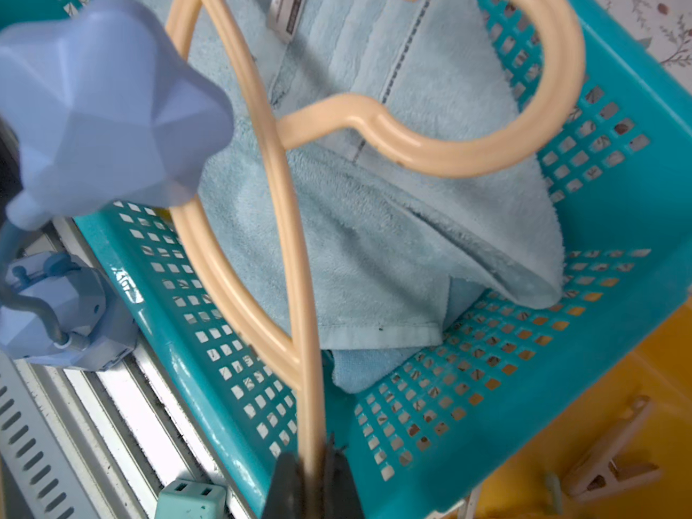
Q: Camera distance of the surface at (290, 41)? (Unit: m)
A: 0.172 m
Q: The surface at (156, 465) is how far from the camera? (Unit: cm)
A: 24.7 cm
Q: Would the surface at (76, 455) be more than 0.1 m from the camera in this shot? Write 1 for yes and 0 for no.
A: 1
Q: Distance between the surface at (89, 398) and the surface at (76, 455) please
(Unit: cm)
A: 3.8 cm
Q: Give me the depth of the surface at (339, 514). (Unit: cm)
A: 7.1 cm
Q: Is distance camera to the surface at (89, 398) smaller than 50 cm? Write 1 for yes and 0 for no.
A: 1
